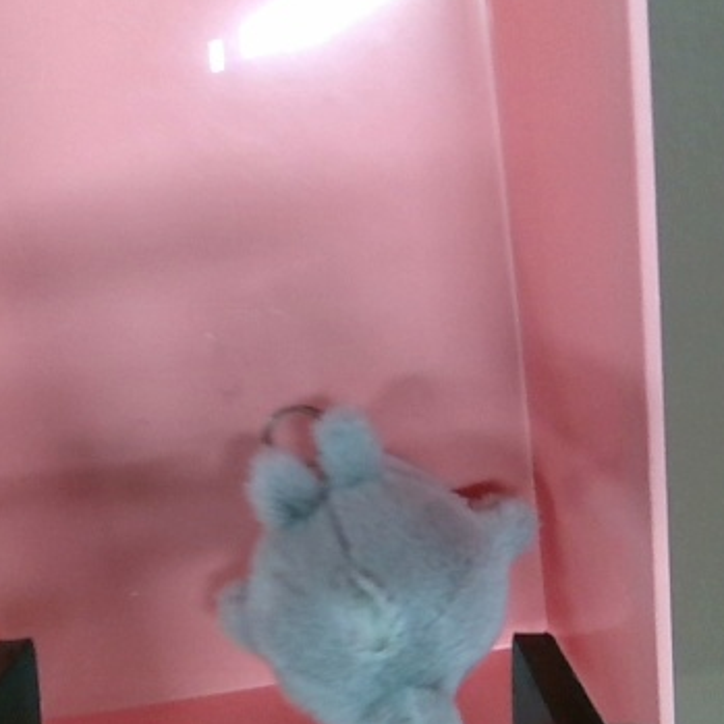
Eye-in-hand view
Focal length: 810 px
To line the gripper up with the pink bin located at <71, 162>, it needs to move 7.3 centimeters left.
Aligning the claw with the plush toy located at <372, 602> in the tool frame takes 2.5 centimeters right and 2.3 centimeters down.
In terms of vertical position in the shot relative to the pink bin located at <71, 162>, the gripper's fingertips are further down.
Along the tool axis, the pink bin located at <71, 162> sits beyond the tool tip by 11.5 centimeters.
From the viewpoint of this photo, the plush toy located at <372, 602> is 24.2 centimeters away.
